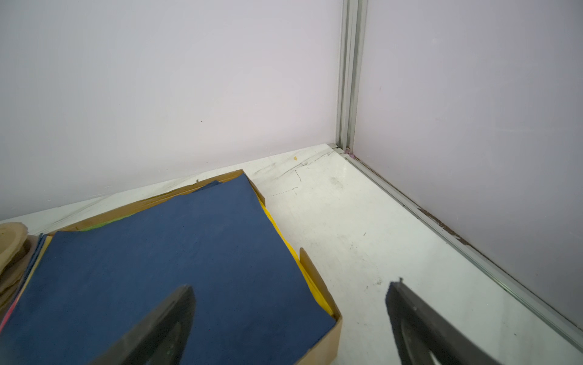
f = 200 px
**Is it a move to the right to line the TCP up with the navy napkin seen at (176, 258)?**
no

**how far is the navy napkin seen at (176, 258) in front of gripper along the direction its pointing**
6.8 centimeters

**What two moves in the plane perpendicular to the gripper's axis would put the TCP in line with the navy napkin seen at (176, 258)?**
left by 9.9 centimeters, down by 5.2 centimeters

